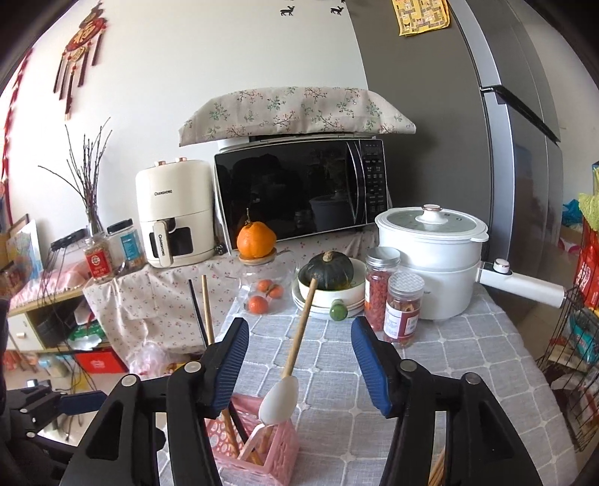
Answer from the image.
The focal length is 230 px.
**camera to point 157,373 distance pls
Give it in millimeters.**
494mm

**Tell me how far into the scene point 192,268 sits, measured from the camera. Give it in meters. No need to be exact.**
0.58m

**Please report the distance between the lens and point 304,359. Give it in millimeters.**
359mm

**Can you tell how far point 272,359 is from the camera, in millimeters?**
365mm

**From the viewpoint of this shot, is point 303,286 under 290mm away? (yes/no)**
No

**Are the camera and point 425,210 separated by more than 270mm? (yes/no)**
Yes

